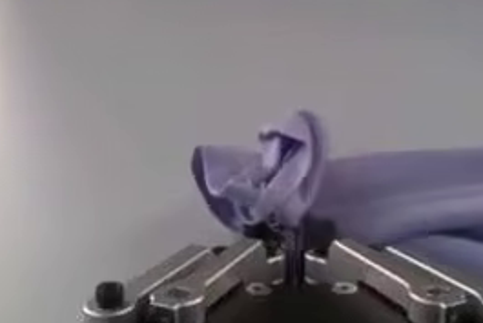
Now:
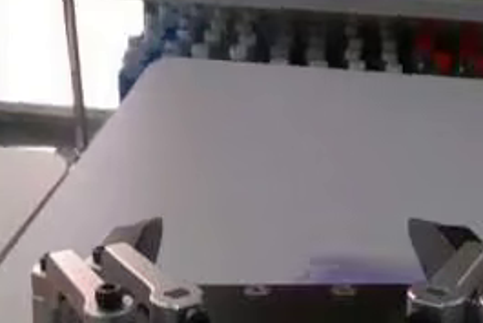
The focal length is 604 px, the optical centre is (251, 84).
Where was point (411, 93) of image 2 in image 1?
out of view
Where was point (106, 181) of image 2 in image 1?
out of view
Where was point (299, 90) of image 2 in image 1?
out of view
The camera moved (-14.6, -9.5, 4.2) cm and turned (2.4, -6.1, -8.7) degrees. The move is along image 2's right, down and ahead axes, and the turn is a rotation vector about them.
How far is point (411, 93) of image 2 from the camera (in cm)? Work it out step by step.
In image 1: out of view, so can't triangulate
Depth ≈ 52.4 cm
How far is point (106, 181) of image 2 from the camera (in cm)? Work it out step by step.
In image 1: out of view, so can't triangulate
Depth ≈ 39.8 cm
